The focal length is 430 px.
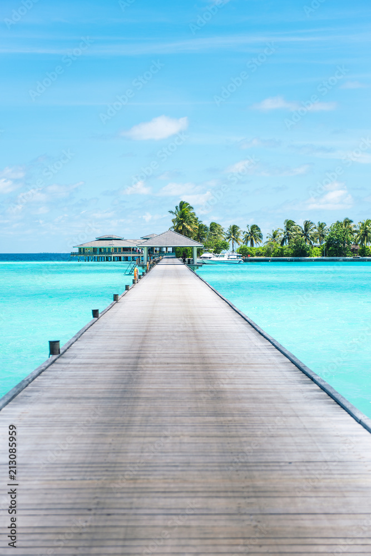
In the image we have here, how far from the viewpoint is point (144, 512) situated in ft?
11.1

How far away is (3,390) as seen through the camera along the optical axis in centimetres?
1144

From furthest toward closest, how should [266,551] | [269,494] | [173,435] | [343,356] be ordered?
[343,356] → [173,435] → [269,494] → [266,551]

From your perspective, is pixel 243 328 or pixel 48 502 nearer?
pixel 48 502

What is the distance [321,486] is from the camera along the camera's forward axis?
12.2 feet

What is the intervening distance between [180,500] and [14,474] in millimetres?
1566

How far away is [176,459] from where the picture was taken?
416cm

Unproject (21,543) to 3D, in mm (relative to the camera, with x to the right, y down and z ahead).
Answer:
(-1168, 1891, 3082)

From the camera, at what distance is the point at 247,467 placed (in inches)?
159

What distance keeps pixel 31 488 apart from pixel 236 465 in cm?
183

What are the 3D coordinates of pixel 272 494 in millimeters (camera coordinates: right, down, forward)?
(726, 1802, 3600)

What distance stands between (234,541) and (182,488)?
2.29 feet

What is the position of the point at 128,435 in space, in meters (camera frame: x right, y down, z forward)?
(-0.62, 1.71, 4.69)

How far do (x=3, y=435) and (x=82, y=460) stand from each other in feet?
3.55

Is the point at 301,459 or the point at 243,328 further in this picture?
the point at 243,328

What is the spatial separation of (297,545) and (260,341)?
6507 millimetres

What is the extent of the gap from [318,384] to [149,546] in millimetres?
4079

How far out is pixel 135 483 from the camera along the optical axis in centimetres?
376

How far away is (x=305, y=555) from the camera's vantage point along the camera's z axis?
299 cm

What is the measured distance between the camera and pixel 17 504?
3.49 meters

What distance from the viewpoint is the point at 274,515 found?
132 inches

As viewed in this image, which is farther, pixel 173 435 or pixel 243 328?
pixel 243 328

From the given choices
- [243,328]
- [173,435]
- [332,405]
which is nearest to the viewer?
[173,435]
